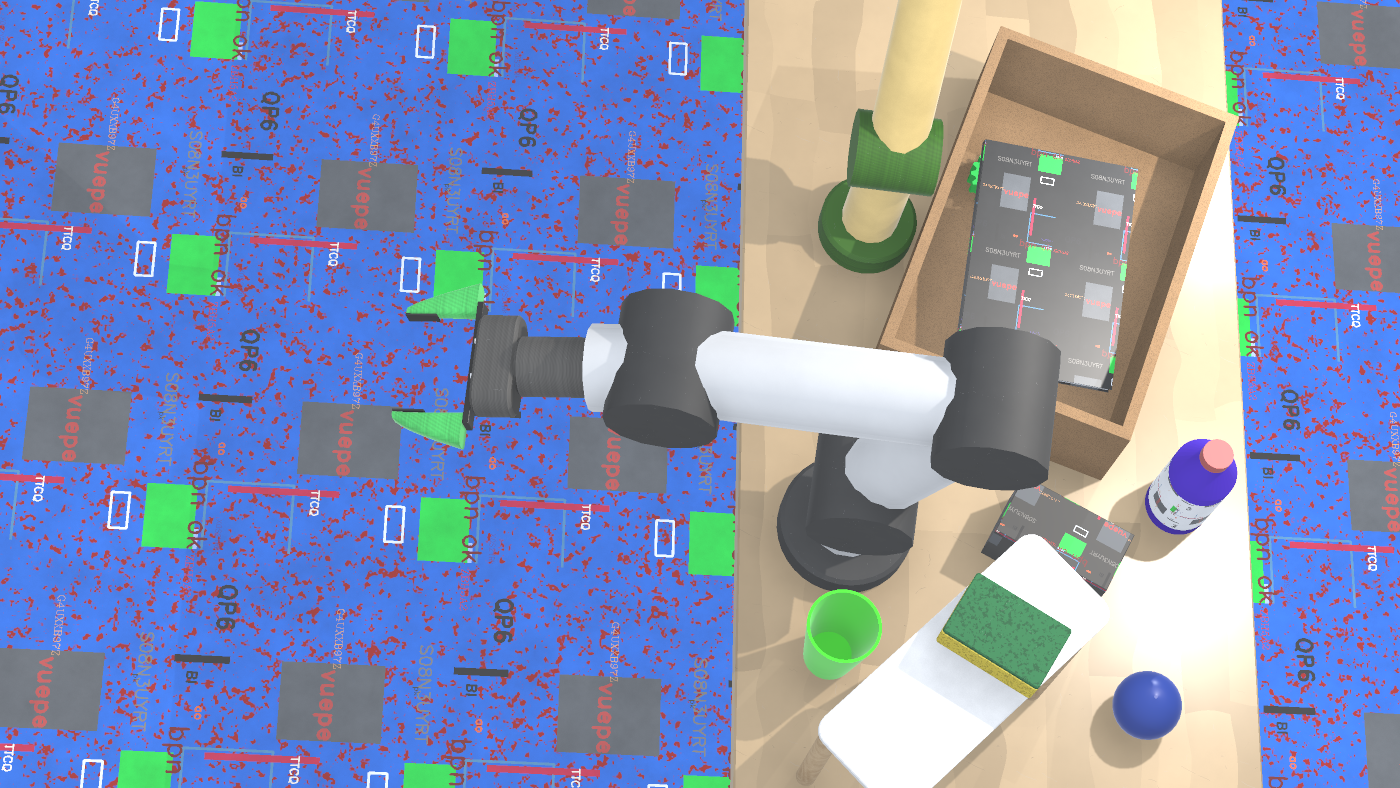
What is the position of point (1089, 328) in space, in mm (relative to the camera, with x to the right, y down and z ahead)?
(393, -66, 2746)

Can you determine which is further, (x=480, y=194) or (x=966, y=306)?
(x=480, y=194)

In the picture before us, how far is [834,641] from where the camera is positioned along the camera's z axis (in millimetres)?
2660

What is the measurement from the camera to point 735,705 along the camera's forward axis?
2633mm

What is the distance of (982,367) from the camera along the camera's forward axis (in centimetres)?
231.7

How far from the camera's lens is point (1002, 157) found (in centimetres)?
277.3

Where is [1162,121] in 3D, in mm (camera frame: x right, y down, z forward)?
(479, -282, 2818)

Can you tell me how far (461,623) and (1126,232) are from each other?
1.080 m

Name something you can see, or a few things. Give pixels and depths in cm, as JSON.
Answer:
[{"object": "sponge", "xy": [1004, 635], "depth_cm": 239.4}, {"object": "ball", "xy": [1147, 705], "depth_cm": 260.6}]

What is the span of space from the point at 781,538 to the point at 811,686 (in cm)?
14.8

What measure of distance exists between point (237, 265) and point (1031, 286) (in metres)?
1.246

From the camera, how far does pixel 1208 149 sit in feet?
9.299

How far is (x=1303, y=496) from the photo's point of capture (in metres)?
3.600

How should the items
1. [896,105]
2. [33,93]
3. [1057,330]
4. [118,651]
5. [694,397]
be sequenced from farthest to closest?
1. [33,93]
2. [118,651]
3. [1057,330]
4. [896,105]
5. [694,397]

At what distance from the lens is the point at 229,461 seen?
11.378 ft

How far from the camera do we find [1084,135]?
2886 mm

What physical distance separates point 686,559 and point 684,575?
0.071ft

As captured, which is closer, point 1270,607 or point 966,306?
point 966,306
